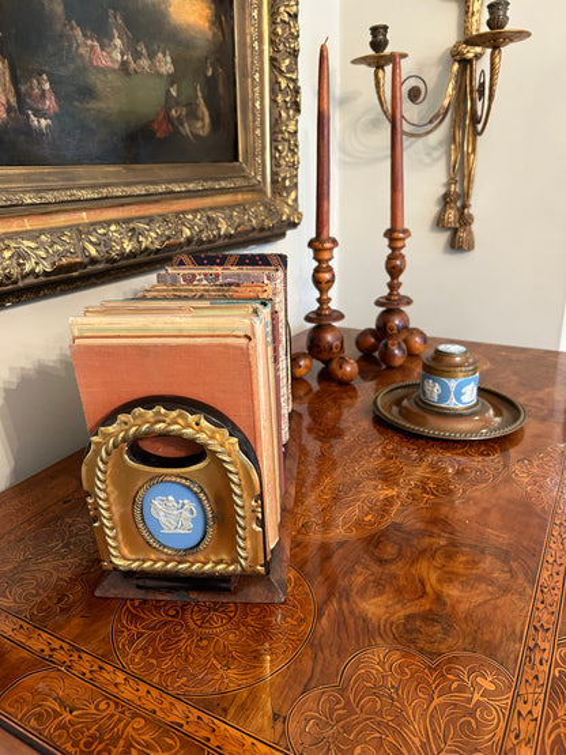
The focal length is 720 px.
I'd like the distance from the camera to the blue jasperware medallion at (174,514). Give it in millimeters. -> about 522 mm
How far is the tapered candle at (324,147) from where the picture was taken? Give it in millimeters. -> about 860 mm
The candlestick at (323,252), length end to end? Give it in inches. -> about 16.8 in
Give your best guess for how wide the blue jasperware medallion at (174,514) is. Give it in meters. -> about 0.056 m
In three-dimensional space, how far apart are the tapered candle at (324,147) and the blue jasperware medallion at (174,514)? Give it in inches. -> about 20.5 in
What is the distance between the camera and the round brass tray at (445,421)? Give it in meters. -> about 0.748 m
